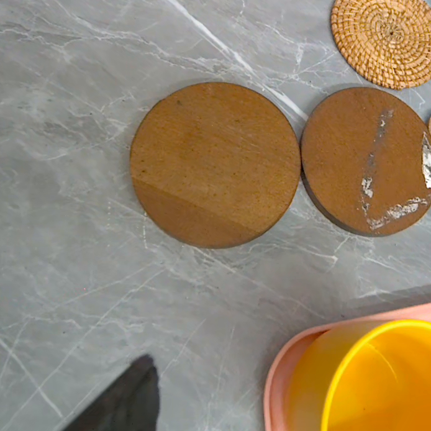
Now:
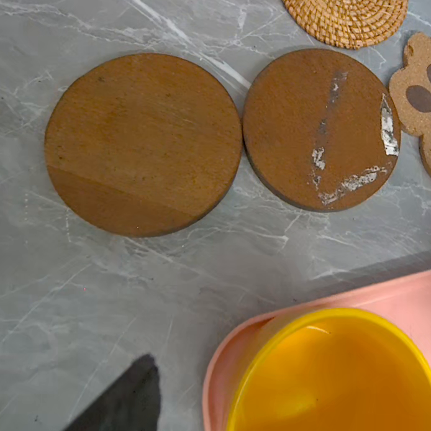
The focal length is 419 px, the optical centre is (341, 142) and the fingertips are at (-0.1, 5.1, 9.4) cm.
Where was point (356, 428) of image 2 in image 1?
out of view
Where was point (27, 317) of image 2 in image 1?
[107, 314]
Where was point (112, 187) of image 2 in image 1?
[188, 201]
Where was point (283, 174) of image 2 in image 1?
[336, 199]
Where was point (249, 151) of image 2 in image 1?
[306, 176]
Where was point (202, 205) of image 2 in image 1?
[265, 222]
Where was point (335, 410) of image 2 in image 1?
[379, 419]
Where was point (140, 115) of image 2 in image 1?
[213, 137]
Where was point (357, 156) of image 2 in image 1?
[401, 187]
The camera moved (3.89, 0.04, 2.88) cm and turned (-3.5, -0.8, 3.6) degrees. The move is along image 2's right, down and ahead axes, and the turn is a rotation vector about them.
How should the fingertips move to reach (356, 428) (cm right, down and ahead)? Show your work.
Same point in image 1: out of view, so can't triangulate
Depth by eye ≈ 22.1 cm
Right of the camera ≈ 0.8 cm
Down from the camera ≈ 14.1 cm
From the fingertips = (right, down, depth) − fingertips = (0.8, 14.1, 22.1) − (-0.1, 5.1, 9.4) = (0.9, 9.0, 12.7) cm
Is that point where the fingertips would close? no
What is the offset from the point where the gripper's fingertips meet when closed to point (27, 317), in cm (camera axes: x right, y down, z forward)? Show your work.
Same point in image 1: (107, 314)
Lens distortion: small
Without the rotation = (107, 314) rotated by (3.5, 0.8, -3.6) degrees = (130, 297)
Parallax in x = 130 − 27 = 103 px
Pixels from centre = 130 − 341 = -211 px
Depth = (focal length × move right − pixels from centre × move ahead) / parallax = (419 × 3.89 − (-211) × 2.88) / 103 = (1629.91 − (-607.68)) / 103 = 2237.59 / 103 = 21.7 cm
Right of the camera ≈ -16.2 cm
Down from the camera ≈ 8.5 cm
From the fingertips = (right, down, depth) − fingertips = (-16.2, 8.5, 21.7) − (-0.1, 5.1, 9.4) = (-16.1, 3.4, 12.3) cm
Is that point where the fingertips would close? no
